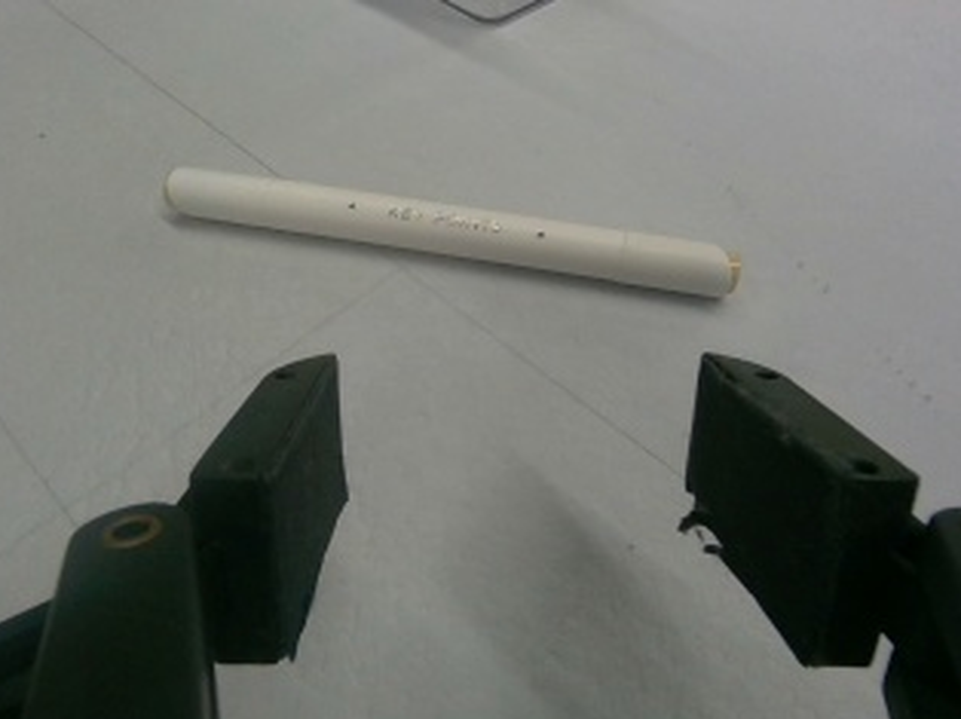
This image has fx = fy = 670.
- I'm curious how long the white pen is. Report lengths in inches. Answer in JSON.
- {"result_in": 5.7}
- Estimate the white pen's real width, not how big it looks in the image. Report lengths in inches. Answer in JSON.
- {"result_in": 0.5}
